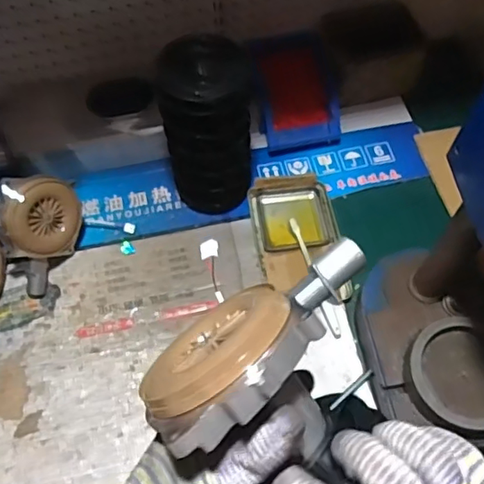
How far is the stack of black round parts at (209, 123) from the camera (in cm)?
69.0
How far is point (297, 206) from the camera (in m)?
0.754
